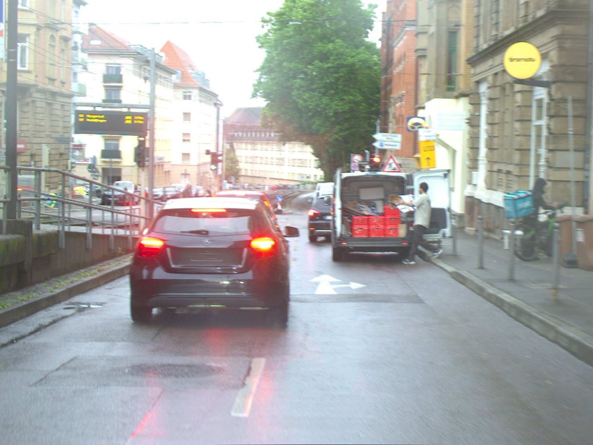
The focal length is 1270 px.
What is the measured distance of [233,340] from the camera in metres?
13.4

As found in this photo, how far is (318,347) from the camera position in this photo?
12945 mm

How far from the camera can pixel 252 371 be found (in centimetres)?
1107

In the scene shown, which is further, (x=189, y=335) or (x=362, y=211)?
(x=362, y=211)

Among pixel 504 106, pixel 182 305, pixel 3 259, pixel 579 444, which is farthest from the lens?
pixel 504 106

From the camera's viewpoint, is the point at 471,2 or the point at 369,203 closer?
the point at 369,203

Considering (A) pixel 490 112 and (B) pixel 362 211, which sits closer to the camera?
(B) pixel 362 211

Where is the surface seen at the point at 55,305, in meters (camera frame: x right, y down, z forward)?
(-3.07, 1.05, 16.22)

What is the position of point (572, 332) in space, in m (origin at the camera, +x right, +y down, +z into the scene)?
(2.71, 1.07, 12.45)

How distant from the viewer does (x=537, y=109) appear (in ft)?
99.1

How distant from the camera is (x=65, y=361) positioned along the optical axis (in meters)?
11.7

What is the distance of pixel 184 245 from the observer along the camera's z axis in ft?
44.2

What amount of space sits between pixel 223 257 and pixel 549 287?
6271 millimetres

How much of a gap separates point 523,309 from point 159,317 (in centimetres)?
433

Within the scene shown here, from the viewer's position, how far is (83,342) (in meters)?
12.9

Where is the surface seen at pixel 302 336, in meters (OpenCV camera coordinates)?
(0.07, 1.22, 13.71)

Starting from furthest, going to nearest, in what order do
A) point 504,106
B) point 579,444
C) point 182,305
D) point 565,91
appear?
point 504,106 > point 565,91 > point 182,305 > point 579,444

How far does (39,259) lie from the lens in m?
17.2

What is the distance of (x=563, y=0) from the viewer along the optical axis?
89.2ft

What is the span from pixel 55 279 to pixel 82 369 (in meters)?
7.69

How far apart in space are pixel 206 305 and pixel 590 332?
3948 mm

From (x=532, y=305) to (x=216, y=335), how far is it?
4.15 metres

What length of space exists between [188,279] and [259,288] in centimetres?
77
